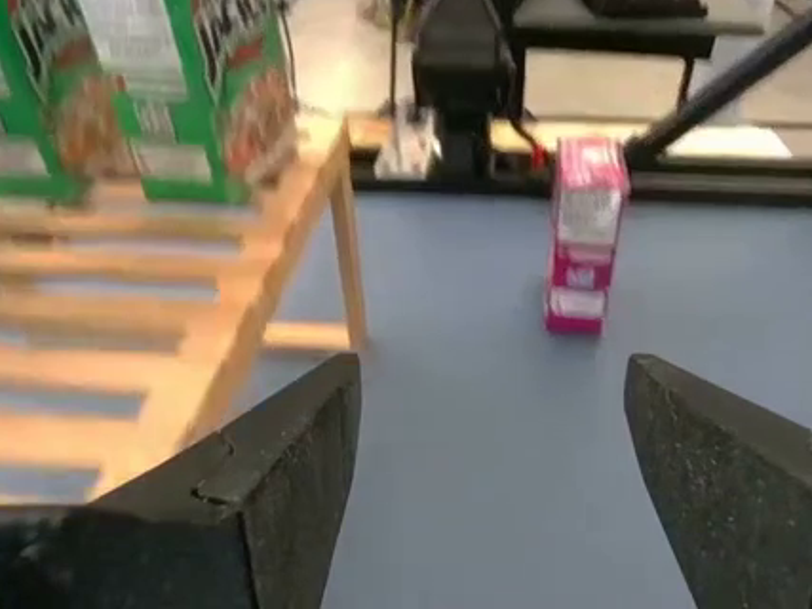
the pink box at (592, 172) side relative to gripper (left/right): right
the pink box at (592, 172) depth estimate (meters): 0.380
